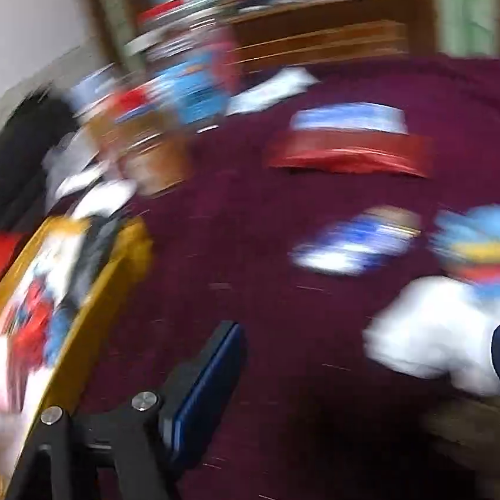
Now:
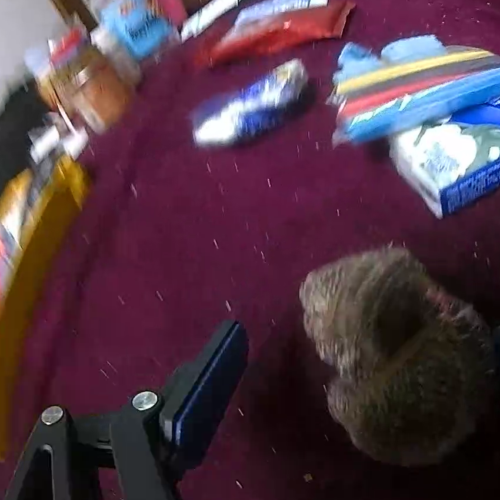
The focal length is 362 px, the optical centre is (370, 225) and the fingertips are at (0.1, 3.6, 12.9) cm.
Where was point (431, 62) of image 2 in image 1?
out of view
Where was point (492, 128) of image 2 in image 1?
out of view
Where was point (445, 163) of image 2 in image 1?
out of view
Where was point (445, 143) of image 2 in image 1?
out of view
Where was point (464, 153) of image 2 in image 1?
out of view
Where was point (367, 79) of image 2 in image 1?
[482, 255]
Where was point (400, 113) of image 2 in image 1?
out of view
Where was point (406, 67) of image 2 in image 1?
out of view
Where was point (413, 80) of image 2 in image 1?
out of view
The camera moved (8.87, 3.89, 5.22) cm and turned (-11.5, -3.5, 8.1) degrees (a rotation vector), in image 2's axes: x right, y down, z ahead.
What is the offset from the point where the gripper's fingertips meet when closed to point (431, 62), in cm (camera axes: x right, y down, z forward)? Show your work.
Same point in image 1: out of view, so can't triangulate
Estimated depth ≈ 15.7 cm
Right of the camera ≈ 2.9 cm
Down from the camera ≈ -7.7 cm
From the fingertips = (right, down, depth) − fingertips = (2.9, -7.7, 15.7) − (0.1, 3.6, 12.9) = (2.8, -11.3, 2.8) cm
Would the fingertips close on that exact spot? no
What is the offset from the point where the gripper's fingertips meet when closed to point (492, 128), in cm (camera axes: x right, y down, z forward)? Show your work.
Same point in image 1: out of view, so can't triangulate
Estimated depth ≈ 14.5 cm
Right of the camera ≈ 5.2 cm
Down from the camera ≈ -4.2 cm
From the fingertips = (right, down, depth) − fingertips = (5.2, -4.2, 14.5) − (0.1, 3.6, 12.9) = (5.1, -7.8, 1.6) cm
Would the fingertips close on that exact spot? no
